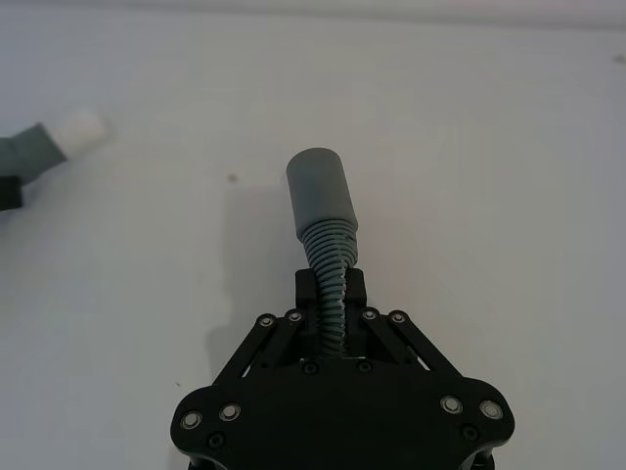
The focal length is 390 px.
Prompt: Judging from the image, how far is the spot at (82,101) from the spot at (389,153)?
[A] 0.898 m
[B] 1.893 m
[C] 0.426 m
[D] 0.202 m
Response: D

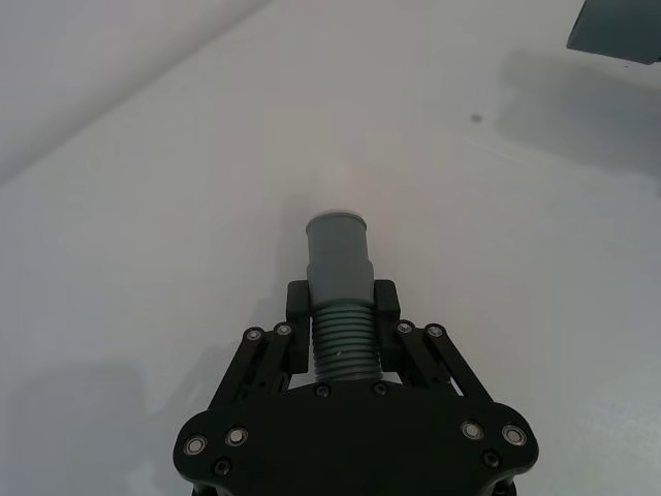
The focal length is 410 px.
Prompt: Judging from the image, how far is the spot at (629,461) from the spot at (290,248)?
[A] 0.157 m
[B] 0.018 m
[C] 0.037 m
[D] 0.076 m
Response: A

